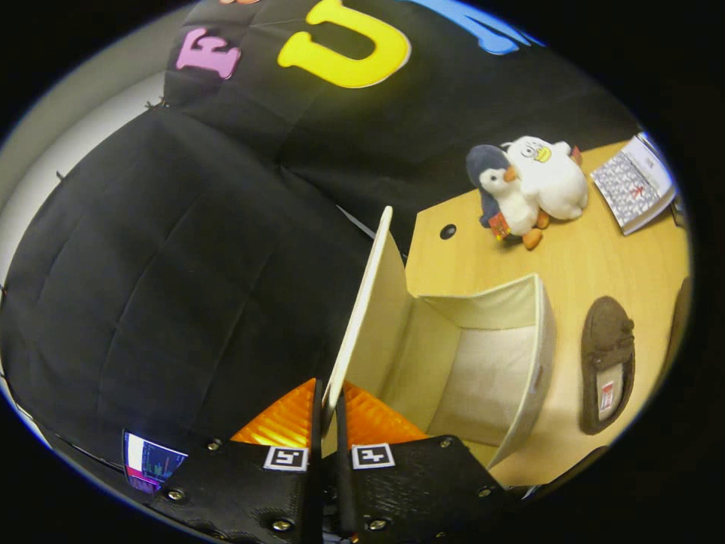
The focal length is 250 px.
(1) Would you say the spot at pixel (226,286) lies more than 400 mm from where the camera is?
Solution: Yes.
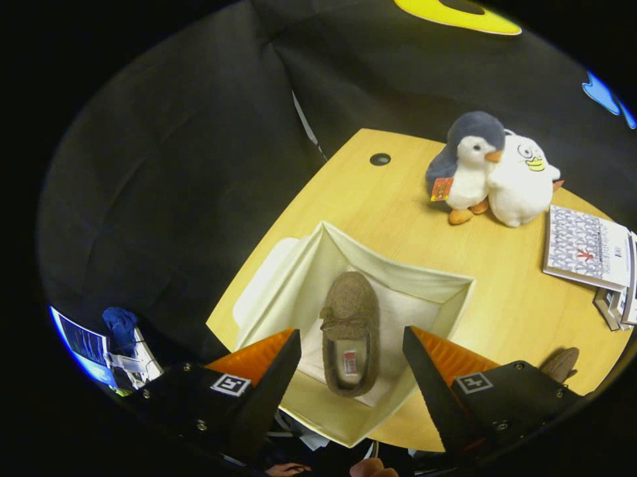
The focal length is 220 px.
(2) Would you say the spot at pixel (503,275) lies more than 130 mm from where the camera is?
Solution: Yes.
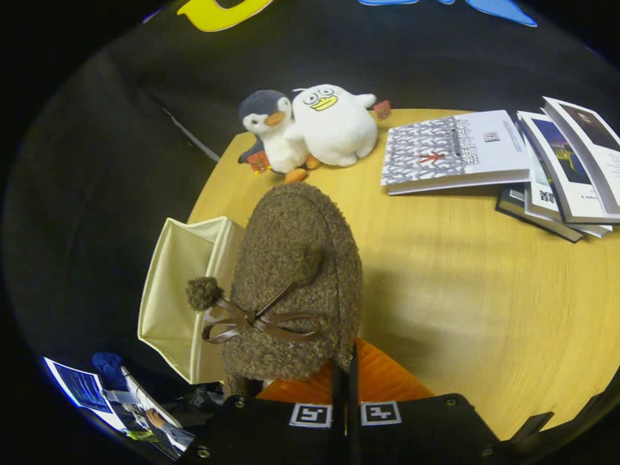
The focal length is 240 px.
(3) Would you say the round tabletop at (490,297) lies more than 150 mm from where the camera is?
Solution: Yes.
